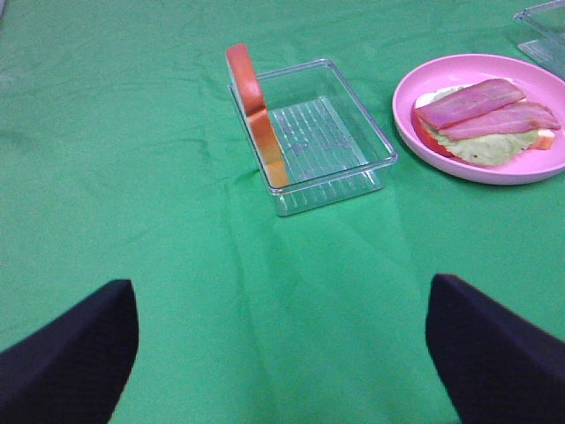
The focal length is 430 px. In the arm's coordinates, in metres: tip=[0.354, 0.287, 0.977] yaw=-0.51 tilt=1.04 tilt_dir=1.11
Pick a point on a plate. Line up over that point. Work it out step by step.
Plate: pixel (532, 165)
Spot straight below the gripper: below the image
Error right in the image: about 0.256 m
Error up in the image: about 0.262 m
Image right, in the arm's axes = (cos(yaw), sin(yaw)) = (cos(-0.51), sin(-0.51)) = (0.873, -0.488)
Image up, in the arm's axes = (-sin(yaw), cos(yaw)) = (0.488, 0.873)
Move = error right * image right + error up * image up = 0.256 * (0.873, -0.488) + 0.262 * (0.488, 0.873) = (0.351, 0.104) m
Target = tip + move = (0.354, 0.287) + (0.351, 0.104) = (0.705, 0.391) m
Distance to move = sqrt(0.351^2 + 0.104^2) = 0.366 m
Lined up before the move (within 0.02 m)? 0.366 >= 0.02, so no
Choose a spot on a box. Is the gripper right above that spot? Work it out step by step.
Box: pixel (338, 155)
Spot straight below the gripper: below the image
Error right in the image: about 0.055 m
Error up in the image: about 0.295 m
Image right, in the arm's axes = (cos(yaw), sin(yaw)) = (cos(-0.51), sin(-0.51)) = (0.873, -0.488)
Image up, in the arm's axes = (-sin(yaw), cos(yaw)) = (0.488, 0.873)
Move = error right * image right + error up * image up = 0.055 * (0.873, -0.488) + 0.295 * (0.488, 0.873) = (0.192, 0.231) m
Target = tip + move = (0.354, 0.287) + (0.192, 0.231) = (0.546, 0.518) m
Distance to move = sqrt(0.192^2 + 0.231^2) = 0.300 m
Lined up (within 0.02 m)? 0.300 >= 0.02, so no
